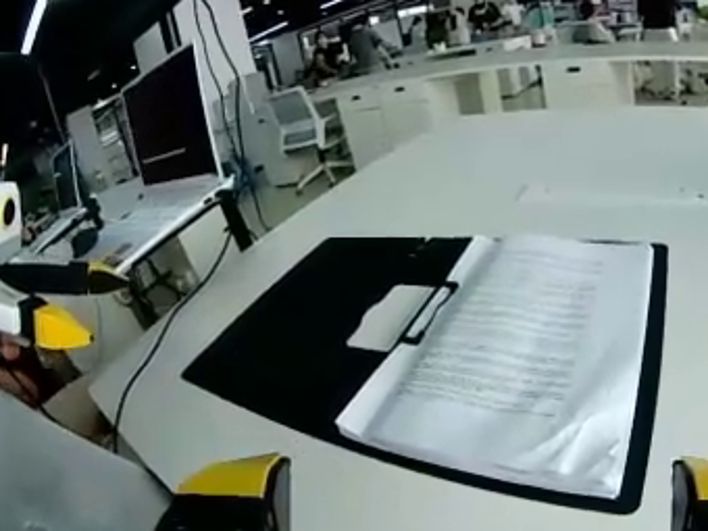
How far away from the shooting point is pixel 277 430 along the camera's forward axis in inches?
14.41

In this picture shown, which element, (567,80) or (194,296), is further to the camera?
(567,80)

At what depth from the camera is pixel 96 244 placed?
0.73 meters

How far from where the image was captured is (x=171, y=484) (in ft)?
1.13

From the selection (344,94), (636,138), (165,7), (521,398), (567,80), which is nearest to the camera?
(521,398)

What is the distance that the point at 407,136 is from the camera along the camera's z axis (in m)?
2.83

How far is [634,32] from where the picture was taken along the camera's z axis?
3346 mm

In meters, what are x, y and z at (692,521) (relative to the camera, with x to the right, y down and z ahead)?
(0.085, 0.071, 0.077)

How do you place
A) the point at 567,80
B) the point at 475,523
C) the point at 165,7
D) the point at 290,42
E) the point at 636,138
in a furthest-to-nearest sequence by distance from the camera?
the point at 290,42, the point at 567,80, the point at 636,138, the point at 165,7, the point at 475,523

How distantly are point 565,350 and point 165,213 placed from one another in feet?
2.07

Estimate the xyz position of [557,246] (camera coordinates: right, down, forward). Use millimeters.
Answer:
(215, -21, 433)

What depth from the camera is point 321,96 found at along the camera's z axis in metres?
3.38

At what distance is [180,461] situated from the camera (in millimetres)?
369

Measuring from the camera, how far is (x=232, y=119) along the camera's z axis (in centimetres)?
395.5

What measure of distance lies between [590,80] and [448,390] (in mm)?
2355

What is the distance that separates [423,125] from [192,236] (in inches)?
61.85

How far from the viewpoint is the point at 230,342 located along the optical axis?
0.52 meters

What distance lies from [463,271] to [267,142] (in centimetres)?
352.1

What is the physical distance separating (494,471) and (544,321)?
15.2cm

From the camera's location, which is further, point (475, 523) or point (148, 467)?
point (148, 467)

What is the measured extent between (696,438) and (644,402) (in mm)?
48

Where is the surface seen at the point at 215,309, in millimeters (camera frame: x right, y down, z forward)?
(-205, 61, 621)

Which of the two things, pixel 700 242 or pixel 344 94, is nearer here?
pixel 700 242
